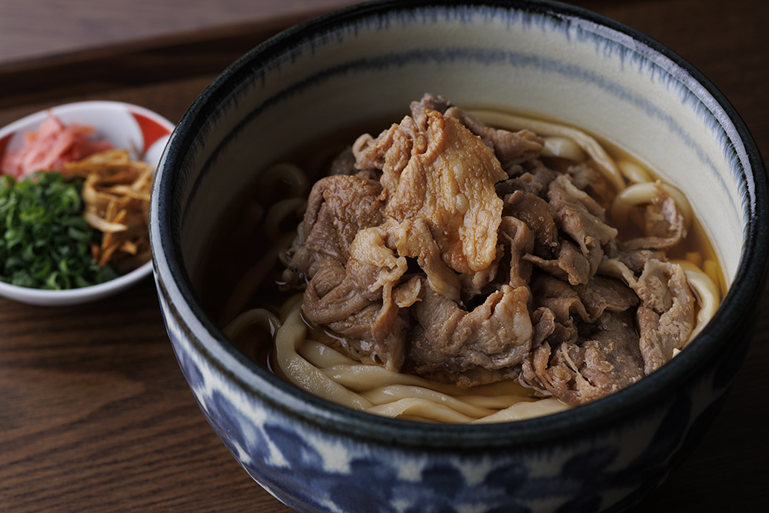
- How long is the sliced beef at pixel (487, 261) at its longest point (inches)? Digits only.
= 4.4
